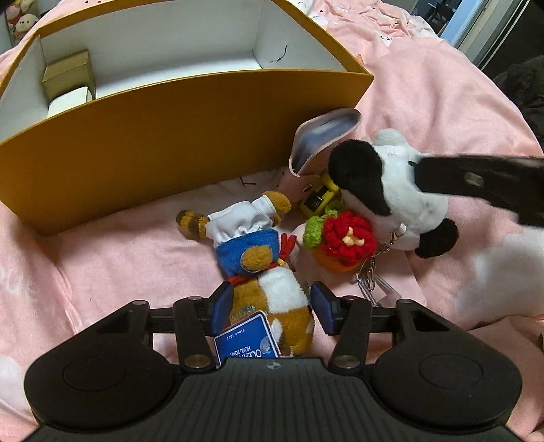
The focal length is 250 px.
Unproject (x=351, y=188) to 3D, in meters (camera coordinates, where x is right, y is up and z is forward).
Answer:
(0.045, 0.022, 0.143)

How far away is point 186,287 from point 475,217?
22.9 centimetres

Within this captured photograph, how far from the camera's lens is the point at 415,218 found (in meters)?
0.133

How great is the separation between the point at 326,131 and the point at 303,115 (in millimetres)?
26

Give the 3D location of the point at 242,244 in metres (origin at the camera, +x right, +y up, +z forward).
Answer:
(-0.019, -0.011, 0.156)

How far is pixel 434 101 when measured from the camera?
19.8 cm

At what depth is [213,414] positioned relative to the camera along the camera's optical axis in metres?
0.042

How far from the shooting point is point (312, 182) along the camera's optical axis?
198 mm

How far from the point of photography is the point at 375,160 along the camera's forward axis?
5.40 inches

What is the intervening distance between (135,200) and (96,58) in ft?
0.704

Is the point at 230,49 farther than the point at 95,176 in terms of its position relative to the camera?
Yes

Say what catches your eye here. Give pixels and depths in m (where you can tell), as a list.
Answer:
- gold carton [68, 75]
- red knitted flower keychain [343, 241]: 0.142 m
- pink pouch [320, 146]: 0.168 m
- open orange box [177, 136]: 0.147 m

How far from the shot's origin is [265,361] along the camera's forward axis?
62 millimetres

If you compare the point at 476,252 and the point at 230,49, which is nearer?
the point at 476,252

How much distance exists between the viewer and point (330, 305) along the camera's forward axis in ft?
0.335

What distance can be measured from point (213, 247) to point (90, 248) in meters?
0.103

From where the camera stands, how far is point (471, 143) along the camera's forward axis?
0.570 ft
